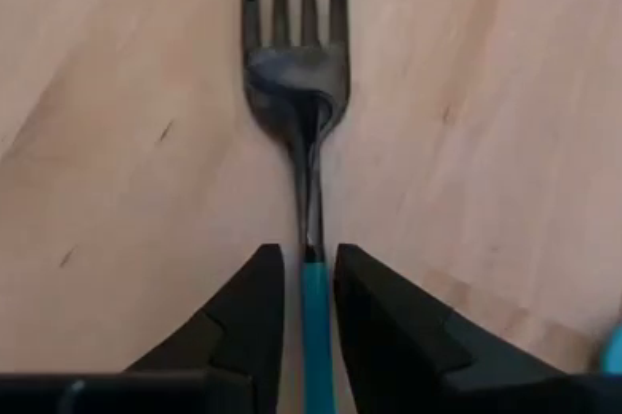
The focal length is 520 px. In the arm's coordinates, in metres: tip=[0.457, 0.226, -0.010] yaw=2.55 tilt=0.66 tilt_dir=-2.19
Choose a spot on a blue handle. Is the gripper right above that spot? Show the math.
Blue handle: pixel (314, 304)
Going straight down, the gripper lands at: (314, 263)
Gap right in the image ~ -0.001 m
Gap up in the image ~ -0.009 m
Image right, in the arm's axes = (cos(yaw), sin(yaw)) = (cos(2.55), sin(2.55)) = (-0.830, 0.558)
Image up, in the arm's axes = (-sin(yaw), cos(yaw)) = (-0.558, -0.830)
Move = gap right * image right + gap up * image up = -0.001 * (-0.830, 0.558) + (-0.009) * (-0.558, -0.830) = (0.006, 0.007) m
Goal = tip + move = (0.457, 0.226) + (0.006, 0.007) = (0.463, 0.233) m
Length of the move = sqrt(0.006**2 + 0.007**2) = 0.009 m
Lined up (within 0.02 m)? 0.009 < 0.02, so yes
